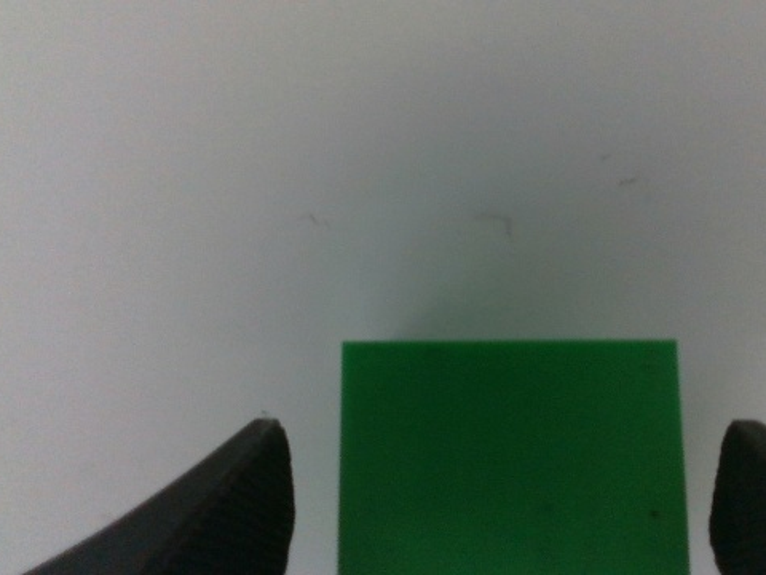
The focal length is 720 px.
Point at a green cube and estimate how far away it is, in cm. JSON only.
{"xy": [514, 444], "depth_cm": 11.7}
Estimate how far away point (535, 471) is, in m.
0.116
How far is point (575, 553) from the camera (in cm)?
11.5
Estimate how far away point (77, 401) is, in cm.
16.6
